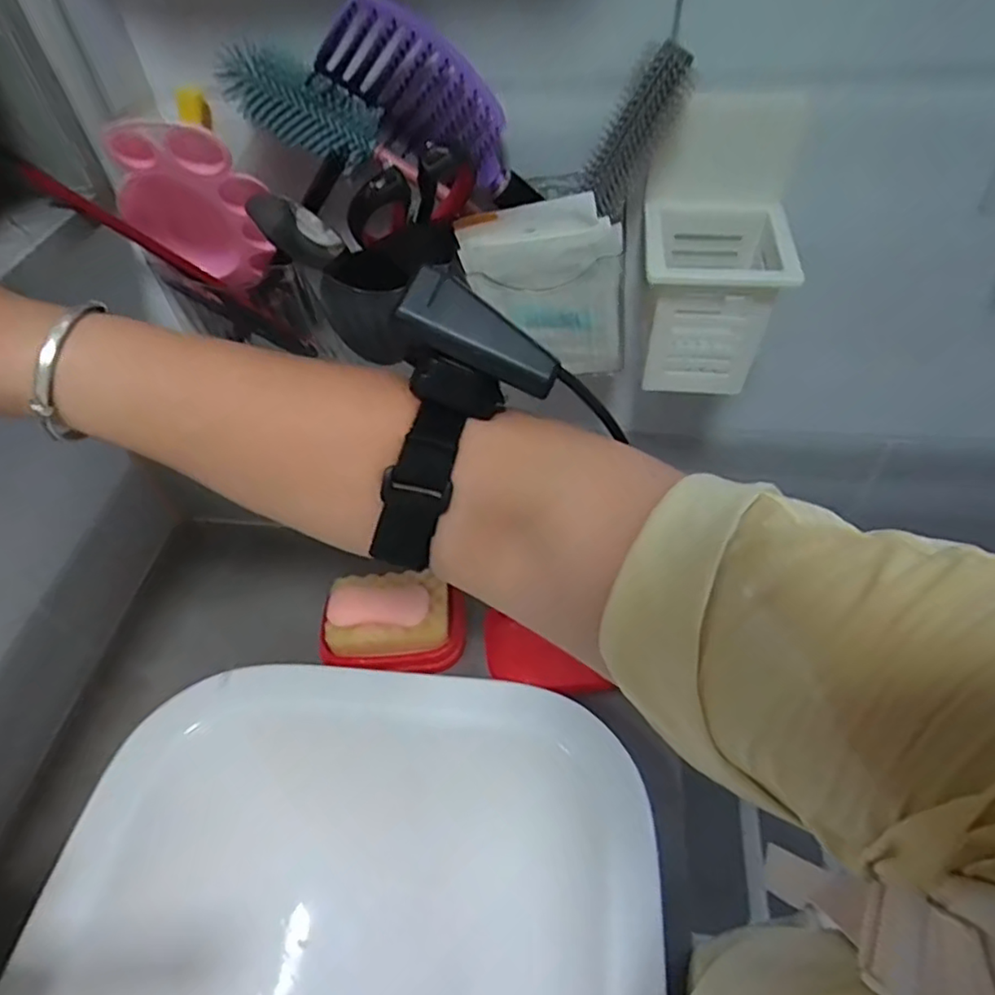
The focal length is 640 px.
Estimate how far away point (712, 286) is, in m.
0.412
